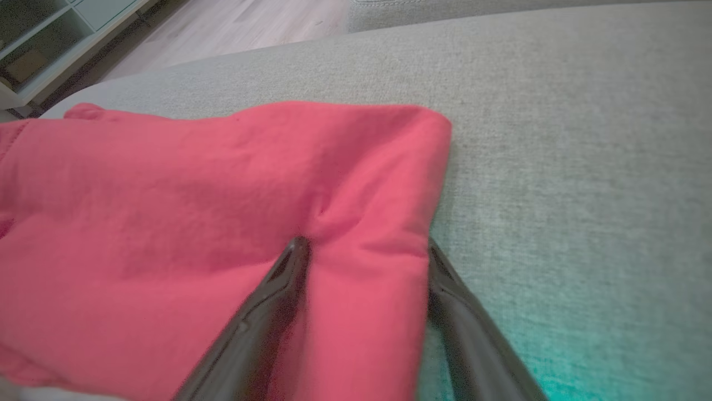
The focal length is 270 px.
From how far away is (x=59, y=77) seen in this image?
4.546 ft

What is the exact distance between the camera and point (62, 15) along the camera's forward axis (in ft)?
4.155

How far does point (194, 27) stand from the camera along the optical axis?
148.3 cm

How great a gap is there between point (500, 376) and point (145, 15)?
2891 millimetres

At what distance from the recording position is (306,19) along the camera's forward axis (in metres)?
1.117

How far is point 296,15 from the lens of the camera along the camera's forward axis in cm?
116.8

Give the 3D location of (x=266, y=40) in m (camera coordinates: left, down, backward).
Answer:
(0.372, -0.755, -1.120)

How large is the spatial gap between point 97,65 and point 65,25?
0.354m

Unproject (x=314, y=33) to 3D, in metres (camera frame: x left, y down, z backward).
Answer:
(0.162, -0.724, -1.034)

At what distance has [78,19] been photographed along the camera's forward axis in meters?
1.328

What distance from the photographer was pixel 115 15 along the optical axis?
144.4 cm

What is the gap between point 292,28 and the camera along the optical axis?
111.5cm

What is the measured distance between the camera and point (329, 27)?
1.027 meters

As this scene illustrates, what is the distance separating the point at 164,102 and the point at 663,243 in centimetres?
31.3

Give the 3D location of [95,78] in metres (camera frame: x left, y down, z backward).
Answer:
(1.528, -0.847, -1.530)
